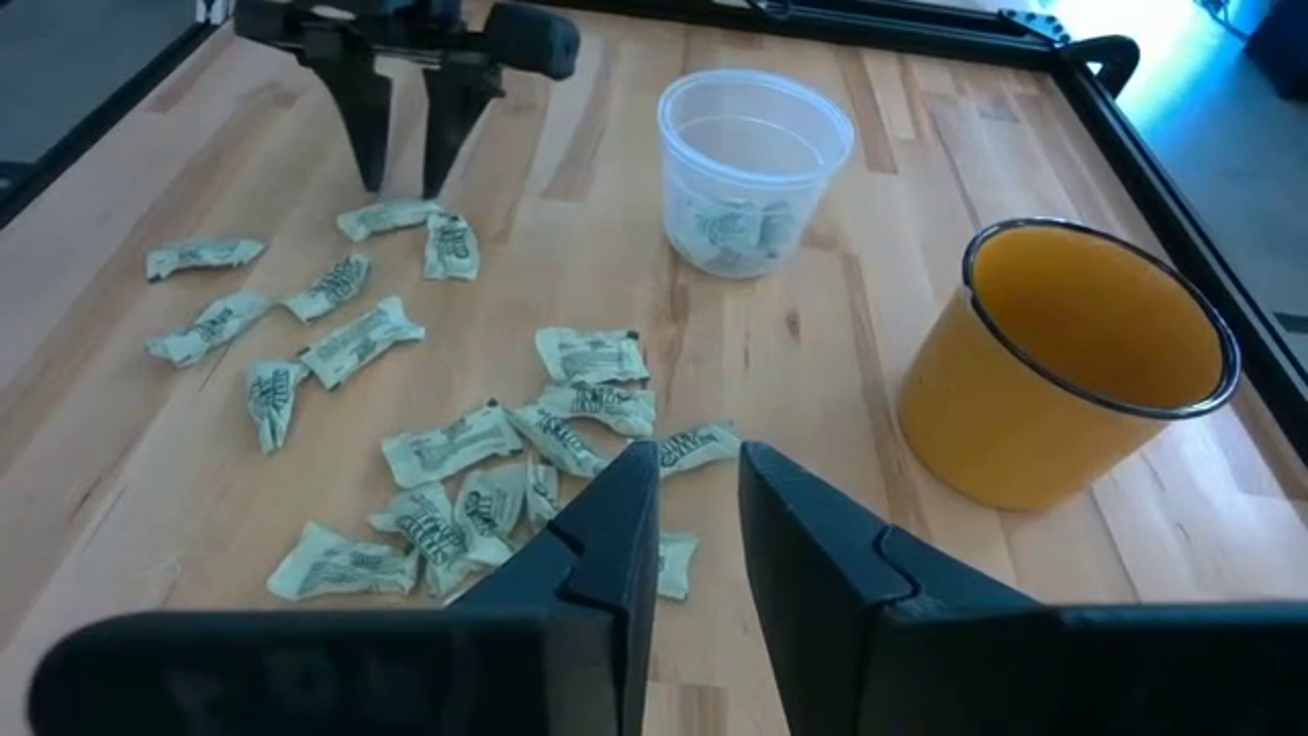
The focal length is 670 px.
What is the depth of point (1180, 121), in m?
2.349
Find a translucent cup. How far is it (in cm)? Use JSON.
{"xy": [757, 131], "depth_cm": 40.5}
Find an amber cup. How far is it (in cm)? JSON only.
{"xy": [1078, 354], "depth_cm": 33.0}
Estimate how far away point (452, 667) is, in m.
0.035
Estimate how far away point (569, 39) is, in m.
0.368
